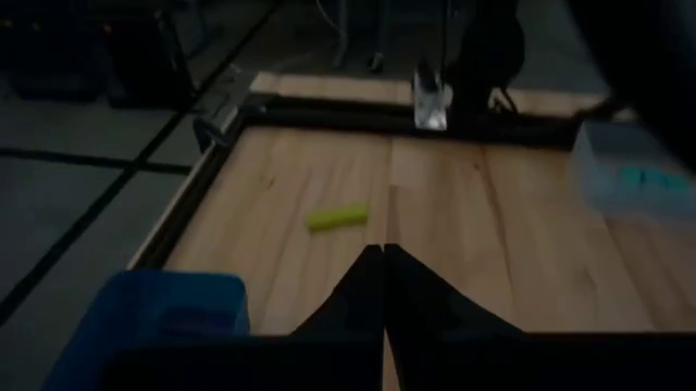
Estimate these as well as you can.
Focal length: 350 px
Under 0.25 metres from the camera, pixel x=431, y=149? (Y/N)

N.

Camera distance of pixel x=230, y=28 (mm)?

I'd estimate 3163 millimetres.

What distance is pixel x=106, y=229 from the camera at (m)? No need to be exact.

Depth: 1.54 metres.

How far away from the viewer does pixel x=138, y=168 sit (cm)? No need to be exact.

About 182 centimetres from the camera.

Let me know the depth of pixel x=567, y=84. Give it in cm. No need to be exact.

244 centimetres.

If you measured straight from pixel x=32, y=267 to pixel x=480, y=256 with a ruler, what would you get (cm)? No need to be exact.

About 175 centimetres apart.

